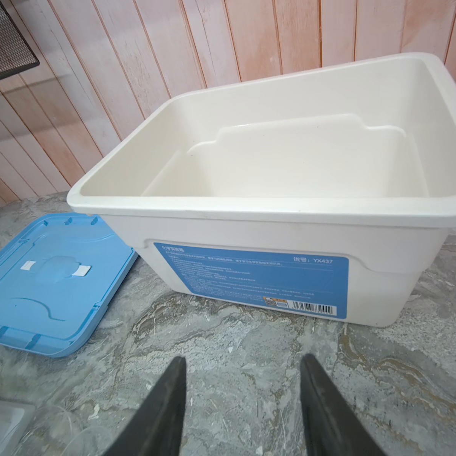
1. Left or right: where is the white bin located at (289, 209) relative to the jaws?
I'd say right.
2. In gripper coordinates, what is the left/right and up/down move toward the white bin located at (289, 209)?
Move 30 mm right and 26 mm up.
